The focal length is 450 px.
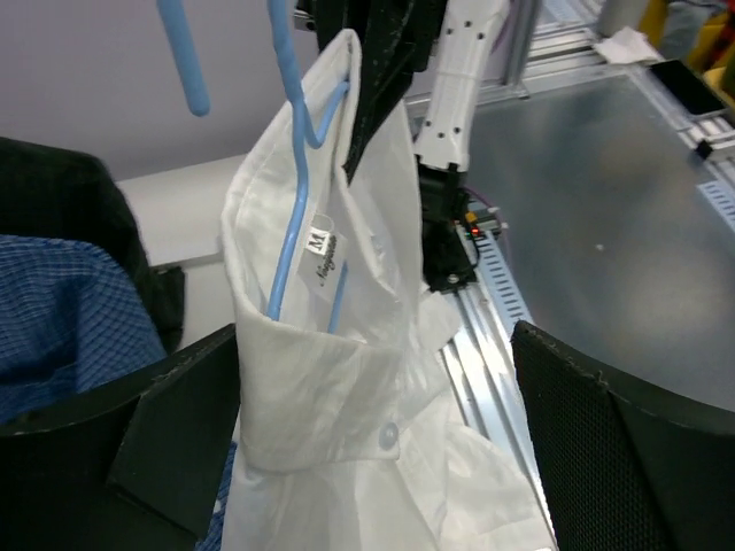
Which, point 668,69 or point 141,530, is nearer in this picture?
point 141,530

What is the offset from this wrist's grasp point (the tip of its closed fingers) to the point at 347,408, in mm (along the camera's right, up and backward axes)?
(-10, -28, -11)

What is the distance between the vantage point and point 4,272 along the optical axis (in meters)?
0.310

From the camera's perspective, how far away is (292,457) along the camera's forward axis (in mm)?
142

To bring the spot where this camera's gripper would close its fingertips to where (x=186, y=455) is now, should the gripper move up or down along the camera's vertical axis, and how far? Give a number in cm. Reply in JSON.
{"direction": "down", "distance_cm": 2.2}

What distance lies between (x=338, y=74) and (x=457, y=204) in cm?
39.9

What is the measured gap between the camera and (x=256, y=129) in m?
0.805

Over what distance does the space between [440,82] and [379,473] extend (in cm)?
44.0

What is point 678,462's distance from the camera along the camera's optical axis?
0.214ft

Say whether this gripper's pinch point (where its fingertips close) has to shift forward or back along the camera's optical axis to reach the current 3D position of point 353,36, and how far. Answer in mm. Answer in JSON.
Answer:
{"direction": "forward", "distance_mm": 38}

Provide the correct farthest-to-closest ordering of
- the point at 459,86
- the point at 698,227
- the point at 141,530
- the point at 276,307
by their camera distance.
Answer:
the point at 698,227, the point at 459,86, the point at 276,307, the point at 141,530

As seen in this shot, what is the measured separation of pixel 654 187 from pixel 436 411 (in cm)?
52.2

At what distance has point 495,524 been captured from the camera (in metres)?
0.473

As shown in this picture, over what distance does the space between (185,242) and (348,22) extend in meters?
0.561

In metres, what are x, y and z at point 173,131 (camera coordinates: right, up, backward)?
(-0.343, 0.249, -0.766)

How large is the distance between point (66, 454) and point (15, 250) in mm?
310

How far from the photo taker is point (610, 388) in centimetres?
8.9

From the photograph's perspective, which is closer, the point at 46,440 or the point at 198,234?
the point at 46,440

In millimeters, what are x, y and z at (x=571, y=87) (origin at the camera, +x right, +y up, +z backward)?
(372, 354, -835)

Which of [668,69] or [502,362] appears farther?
[668,69]

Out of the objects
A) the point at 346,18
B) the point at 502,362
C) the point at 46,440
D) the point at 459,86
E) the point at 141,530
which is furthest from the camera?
the point at 502,362

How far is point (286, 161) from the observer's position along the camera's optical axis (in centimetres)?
16.1

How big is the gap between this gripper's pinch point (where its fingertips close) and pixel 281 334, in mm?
37

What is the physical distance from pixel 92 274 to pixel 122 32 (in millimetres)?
468

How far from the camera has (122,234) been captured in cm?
43.7

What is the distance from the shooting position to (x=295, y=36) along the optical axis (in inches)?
27.12

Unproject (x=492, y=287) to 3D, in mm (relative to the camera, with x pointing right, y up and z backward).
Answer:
(165, -16, -623)
